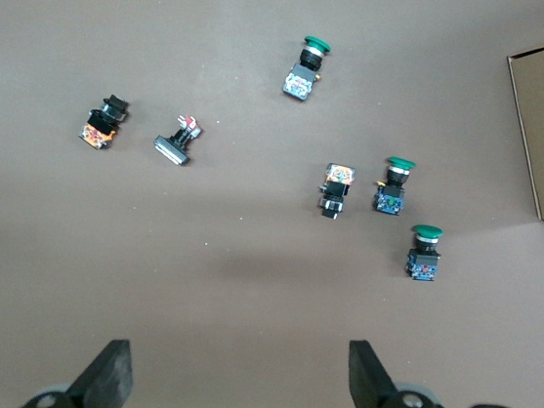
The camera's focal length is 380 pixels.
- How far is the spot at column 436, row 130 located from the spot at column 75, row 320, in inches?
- 24.9 inches
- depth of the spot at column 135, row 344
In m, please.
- 0.608 metres
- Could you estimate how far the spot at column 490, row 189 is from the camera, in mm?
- 561 millimetres
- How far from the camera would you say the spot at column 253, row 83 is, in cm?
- 53.4 centimetres
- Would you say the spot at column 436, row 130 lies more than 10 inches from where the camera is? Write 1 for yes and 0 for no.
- 1
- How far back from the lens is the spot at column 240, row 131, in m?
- 0.545 metres
